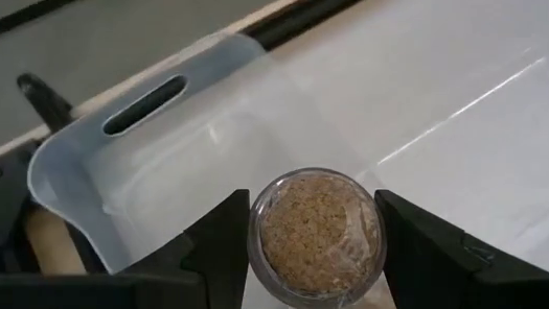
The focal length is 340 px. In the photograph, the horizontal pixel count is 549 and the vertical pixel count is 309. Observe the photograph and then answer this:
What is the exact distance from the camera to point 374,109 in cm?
26.7

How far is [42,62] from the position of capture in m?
1.272

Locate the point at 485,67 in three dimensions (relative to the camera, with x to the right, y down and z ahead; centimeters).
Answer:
(17.6, -7.3, 27.4)

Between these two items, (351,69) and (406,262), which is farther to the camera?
(351,69)

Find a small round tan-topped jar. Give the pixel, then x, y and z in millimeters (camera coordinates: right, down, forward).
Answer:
(314, 235), at (10, 21, 88)

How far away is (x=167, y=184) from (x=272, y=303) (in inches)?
4.47

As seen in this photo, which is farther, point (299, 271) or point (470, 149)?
point (470, 149)

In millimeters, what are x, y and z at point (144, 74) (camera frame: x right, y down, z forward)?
(-108, -67, 283)

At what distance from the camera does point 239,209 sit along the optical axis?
0.091m

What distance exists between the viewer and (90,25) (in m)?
1.303

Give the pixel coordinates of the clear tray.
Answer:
(144, 163)

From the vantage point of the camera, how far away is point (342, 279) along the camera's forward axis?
0.277 ft

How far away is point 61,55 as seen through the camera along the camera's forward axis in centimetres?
127.5

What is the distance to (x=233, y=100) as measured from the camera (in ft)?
0.895

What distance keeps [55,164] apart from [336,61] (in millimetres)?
226

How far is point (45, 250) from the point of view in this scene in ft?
0.803

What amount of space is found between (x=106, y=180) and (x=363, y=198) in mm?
225

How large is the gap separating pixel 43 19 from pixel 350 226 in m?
1.639

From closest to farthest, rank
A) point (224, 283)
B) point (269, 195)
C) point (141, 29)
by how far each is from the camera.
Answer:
point (224, 283) < point (269, 195) < point (141, 29)
